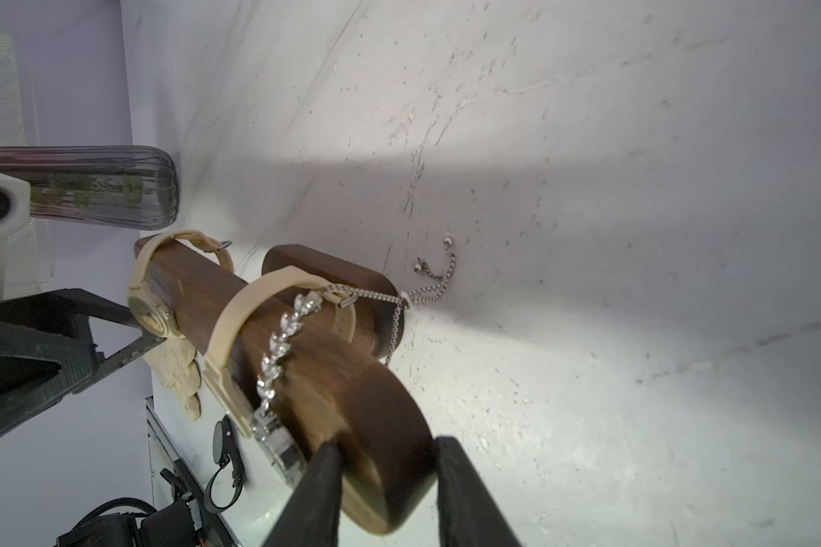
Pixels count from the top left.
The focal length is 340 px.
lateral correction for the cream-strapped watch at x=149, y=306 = Left
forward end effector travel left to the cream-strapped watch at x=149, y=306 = 0.111 m
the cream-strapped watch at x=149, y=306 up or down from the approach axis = Down
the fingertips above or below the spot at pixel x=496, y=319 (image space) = Below
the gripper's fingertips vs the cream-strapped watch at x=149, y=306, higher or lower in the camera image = Lower
